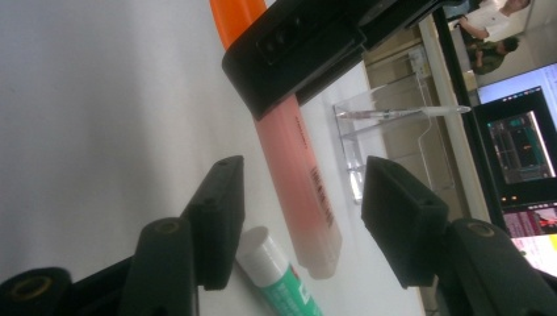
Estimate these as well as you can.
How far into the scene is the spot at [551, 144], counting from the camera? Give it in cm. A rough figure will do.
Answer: 134 centimeters
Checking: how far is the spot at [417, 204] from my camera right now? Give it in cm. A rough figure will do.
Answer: 7 centimeters
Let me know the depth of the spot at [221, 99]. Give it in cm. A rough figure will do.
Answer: 20 centimeters
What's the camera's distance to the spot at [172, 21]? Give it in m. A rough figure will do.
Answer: 0.18 meters
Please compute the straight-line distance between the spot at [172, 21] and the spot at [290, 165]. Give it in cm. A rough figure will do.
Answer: 14 centimeters
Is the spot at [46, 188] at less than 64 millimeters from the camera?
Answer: nope
